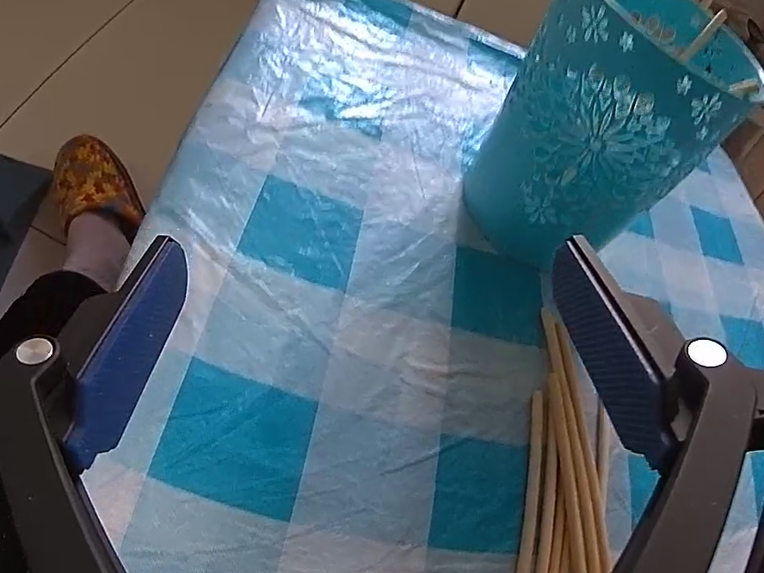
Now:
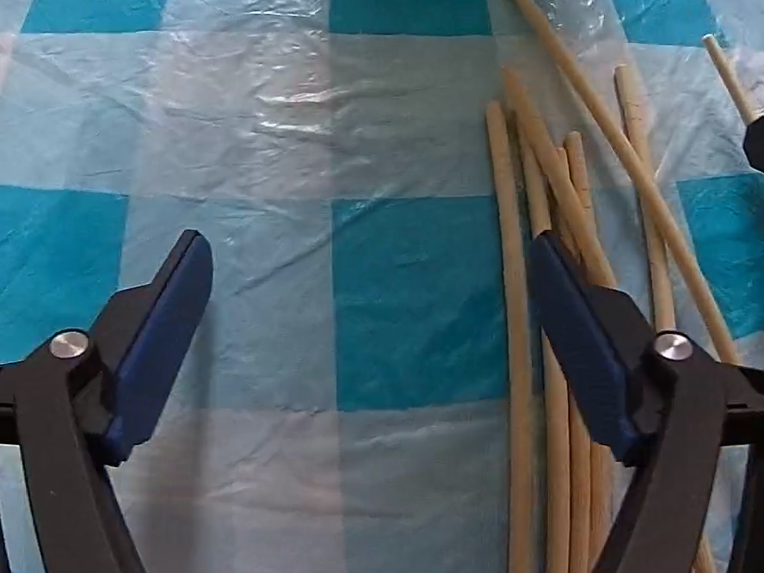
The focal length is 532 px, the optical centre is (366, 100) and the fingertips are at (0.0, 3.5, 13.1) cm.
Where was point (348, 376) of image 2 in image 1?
[436, 529]
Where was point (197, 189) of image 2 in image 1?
[362, 409]
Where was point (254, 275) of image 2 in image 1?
[392, 466]
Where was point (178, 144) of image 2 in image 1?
[353, 377]
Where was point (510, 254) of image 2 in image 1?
[532, 480]
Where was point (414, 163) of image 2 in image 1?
[488, 419]
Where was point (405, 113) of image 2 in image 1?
[487, 389]
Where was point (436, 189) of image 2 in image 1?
[497, 437]
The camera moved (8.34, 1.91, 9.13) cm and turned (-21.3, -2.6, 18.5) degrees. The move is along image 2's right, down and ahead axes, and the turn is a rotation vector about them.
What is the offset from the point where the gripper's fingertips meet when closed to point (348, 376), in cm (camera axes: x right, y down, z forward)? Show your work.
Same point in image 1: (436, 529)
Lens distortion: too large to triangulate
Depth by eye: about 11.5 cm
Right of the camera: about -0.4 cm
Down from the camera: about 6.6 cm
From the fingertips = (right, down, depth) - fingertips = (-0.4, 6.6, 11.5) - (0.0, 3.5, 13.1) = (-0.4, 3.1, -1.6) cm
Between the fingers? no
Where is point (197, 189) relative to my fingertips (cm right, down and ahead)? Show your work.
Same point in image 1: (362, 409)
Lens distortion: too large to triangulate
Depth by eye: about 13.6 cm
Right of the camera: about -4.5 cm
Down from the camera: about 2.4 cm
From the fingertips = (right, down, depth) - fingertips = (-4.5, 2.4, 13.6) - (0.0, 3.5, 13.1) = (-4.5, -1.1, 0.5) cm
Between the fingers? maybe
